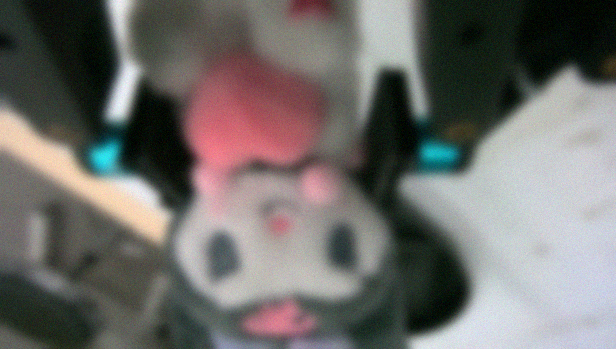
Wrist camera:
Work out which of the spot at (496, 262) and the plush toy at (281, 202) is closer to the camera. The plush toy at (281, 202)
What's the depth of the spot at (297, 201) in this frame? Around 84 millimetres
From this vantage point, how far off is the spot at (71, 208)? Around 1335 millimetres
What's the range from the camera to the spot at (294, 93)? Around 73 millimetres
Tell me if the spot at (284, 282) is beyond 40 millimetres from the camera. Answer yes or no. Yes
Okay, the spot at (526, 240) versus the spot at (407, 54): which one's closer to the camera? The spot at (407, 54)
